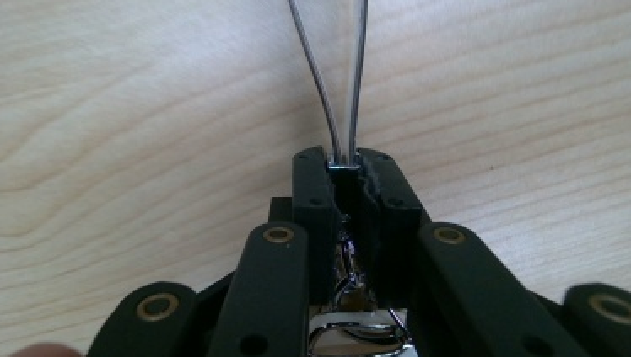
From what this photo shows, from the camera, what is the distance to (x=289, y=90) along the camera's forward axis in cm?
11.1

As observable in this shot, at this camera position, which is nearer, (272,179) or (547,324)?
(547,324)

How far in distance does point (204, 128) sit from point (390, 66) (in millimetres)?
60

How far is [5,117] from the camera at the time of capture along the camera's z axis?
0.109 m

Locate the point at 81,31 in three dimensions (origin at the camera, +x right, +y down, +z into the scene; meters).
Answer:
(-0.069, -0.044, 0.105)

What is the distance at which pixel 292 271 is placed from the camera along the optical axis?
0.064 m

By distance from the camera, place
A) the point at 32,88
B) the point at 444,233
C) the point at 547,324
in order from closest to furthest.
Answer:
1. the point at 547,324
2. the point at 444,233
3. the point at 32,88

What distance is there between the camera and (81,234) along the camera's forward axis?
117 millimetres

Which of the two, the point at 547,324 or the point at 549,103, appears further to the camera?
the point at 549,103

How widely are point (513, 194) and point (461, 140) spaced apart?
0.99 inches

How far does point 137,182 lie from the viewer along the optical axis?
114 millimetres

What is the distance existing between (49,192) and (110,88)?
0.130 ft

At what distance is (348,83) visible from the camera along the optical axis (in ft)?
0.364

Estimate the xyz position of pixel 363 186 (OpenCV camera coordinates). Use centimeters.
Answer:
(1.2, 0.2, 9.0)

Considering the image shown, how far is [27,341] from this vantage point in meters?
0.123

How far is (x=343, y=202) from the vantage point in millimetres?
97

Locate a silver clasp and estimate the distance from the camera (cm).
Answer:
(356,339), 9.4 cm

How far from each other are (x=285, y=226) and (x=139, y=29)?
7.7cm
